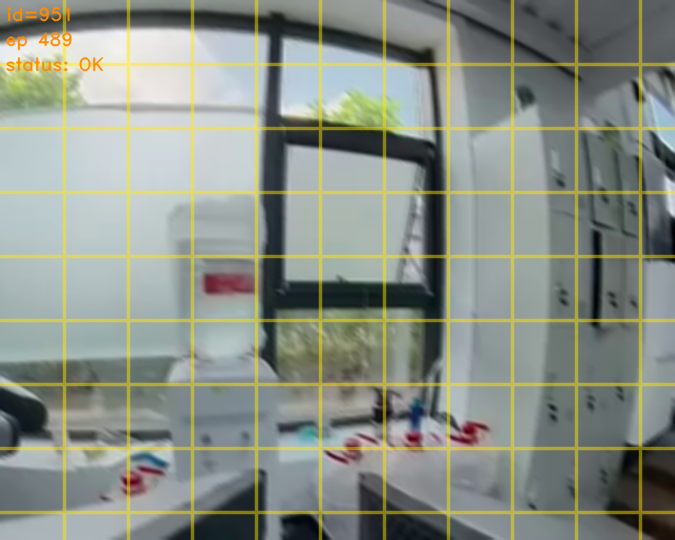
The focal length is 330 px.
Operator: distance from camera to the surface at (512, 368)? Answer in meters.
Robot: About 1.2 m from the camera.
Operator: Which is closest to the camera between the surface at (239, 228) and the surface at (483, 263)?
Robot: The surface at (239, 228) is closest.
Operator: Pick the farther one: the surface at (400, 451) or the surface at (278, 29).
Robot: I think the surface at (278, 29).
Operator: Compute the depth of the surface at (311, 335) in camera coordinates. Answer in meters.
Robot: Approximately 1.6 m.
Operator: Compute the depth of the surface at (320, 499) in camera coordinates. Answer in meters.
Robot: Looks like 1.1 m.
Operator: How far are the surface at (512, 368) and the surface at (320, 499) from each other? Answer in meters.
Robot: 0.9 m
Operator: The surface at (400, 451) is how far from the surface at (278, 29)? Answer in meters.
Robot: My estimate is 2.1 m.
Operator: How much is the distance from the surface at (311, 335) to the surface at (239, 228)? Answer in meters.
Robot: approx 0.9 m
